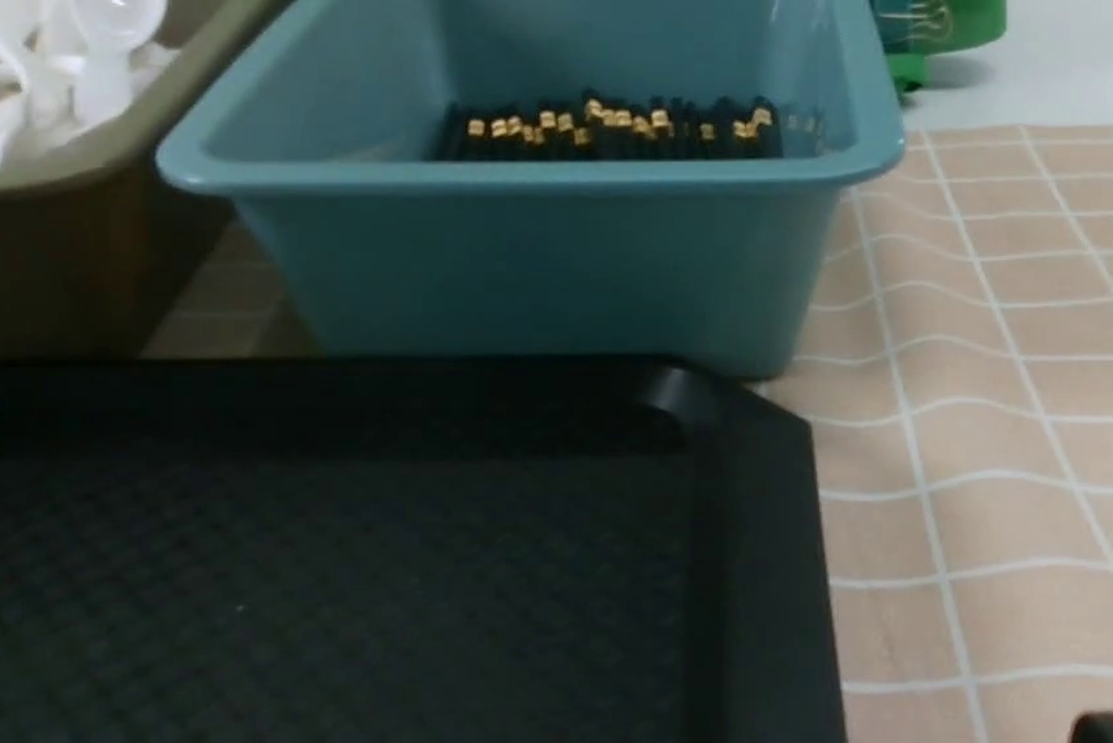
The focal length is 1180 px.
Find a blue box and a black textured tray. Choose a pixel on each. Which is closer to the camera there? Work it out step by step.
Blue box: pixel (448, 259), depth ≈ 38.1 cm
Black textured tray: pixel (349, 635), depth ≈ 32.5 cm
Depths: 32.5 < 38.1
Closer: black textured tray
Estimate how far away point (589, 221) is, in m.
0.365
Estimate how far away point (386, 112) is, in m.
0.520
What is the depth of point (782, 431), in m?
0.352
